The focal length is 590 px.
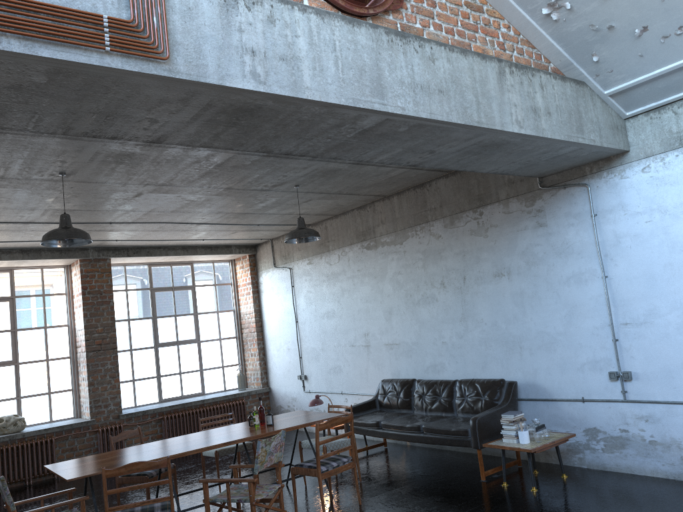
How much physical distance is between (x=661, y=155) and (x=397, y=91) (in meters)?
3.34

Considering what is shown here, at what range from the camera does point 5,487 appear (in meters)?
5.16

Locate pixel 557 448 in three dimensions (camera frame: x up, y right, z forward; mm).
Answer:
(-2137, 2396, 6569)

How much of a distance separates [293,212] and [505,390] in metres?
4.45

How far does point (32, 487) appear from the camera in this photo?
9.34 meters

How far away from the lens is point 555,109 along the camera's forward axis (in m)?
5.56

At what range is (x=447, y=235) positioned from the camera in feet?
27.6

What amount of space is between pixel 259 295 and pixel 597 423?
25.5ft

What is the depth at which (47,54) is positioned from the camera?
114 inches

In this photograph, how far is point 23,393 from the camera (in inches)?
416

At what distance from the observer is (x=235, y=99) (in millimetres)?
3684

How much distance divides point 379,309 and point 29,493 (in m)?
6.04

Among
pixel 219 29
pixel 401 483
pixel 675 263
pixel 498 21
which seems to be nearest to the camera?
pixel 219 29

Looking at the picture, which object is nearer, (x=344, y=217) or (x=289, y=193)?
(x=289, y=193)

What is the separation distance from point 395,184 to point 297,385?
16.3 ft

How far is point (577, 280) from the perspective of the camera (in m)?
6.82

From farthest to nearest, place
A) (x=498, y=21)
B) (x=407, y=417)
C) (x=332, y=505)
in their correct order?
1. (x=407, y=417)
2. (x=332, y=505)
3. (x=498, y=21)

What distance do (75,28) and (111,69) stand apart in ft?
0.82

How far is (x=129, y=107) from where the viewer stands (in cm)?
360

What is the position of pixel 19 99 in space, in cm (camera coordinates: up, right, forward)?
(88, -180, 331)

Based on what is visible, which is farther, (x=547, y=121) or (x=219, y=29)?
(x=547, y=121)

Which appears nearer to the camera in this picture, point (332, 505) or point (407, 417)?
point (332, 505)

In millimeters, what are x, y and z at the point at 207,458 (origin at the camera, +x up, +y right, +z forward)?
(-3421, -2260, 9997)
